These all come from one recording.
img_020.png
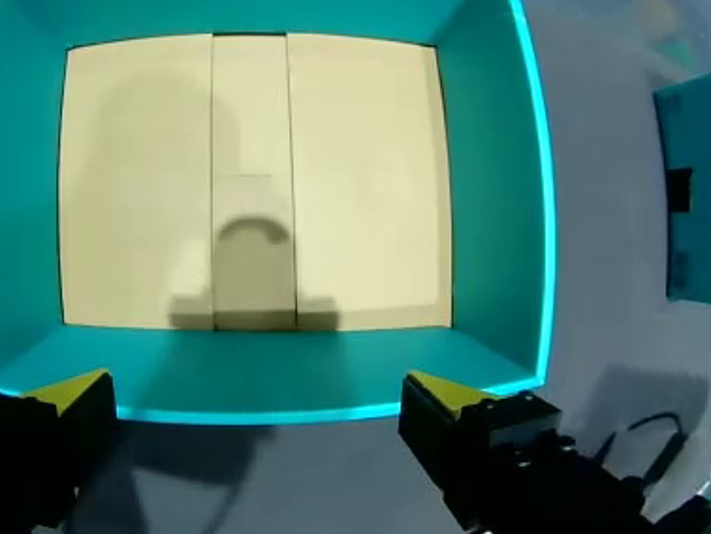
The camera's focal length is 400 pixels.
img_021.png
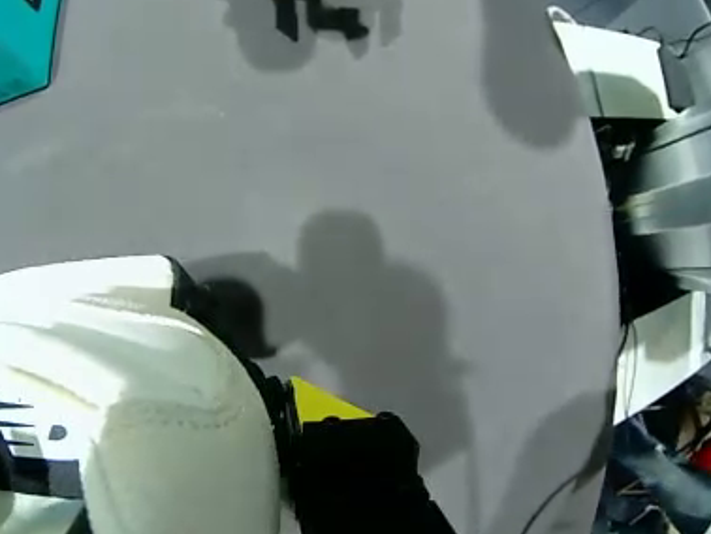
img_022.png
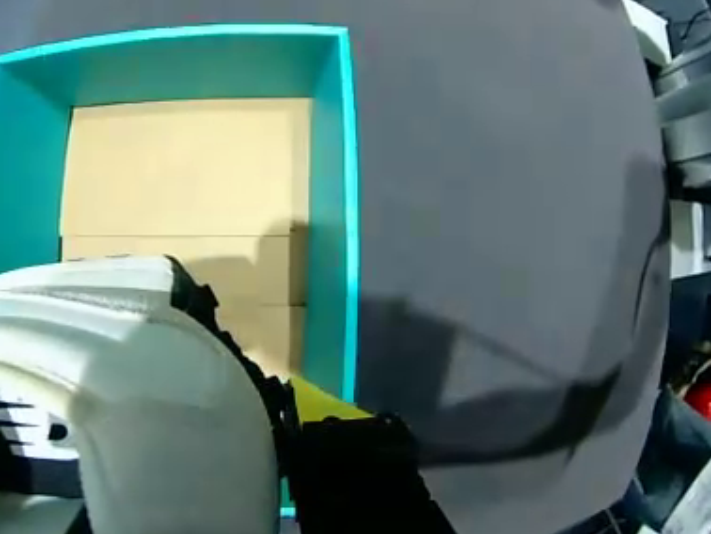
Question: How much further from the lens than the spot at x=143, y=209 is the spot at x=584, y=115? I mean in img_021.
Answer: 7.4 centimeters.

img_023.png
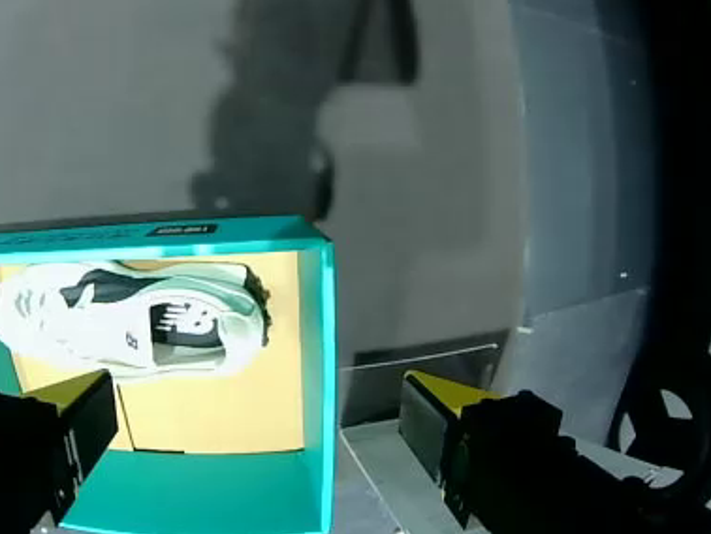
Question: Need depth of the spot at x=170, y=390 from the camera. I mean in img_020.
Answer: 20.7 centimeters.

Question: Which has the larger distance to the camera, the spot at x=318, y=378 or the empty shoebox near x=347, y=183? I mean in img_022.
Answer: The spot at x=318, y=378.

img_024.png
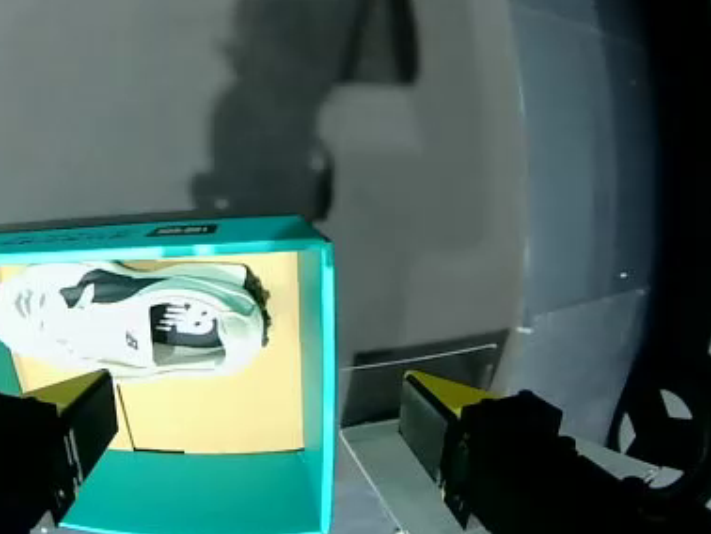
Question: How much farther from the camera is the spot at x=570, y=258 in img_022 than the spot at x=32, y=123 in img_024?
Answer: 17.8 centimeters.

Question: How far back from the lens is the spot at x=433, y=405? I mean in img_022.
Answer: 43.9 centimeters.

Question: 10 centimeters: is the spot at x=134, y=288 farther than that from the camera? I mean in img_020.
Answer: Yes.

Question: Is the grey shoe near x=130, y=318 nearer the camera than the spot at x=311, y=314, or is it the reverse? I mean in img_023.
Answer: The grey shoe near x=130, y=318.

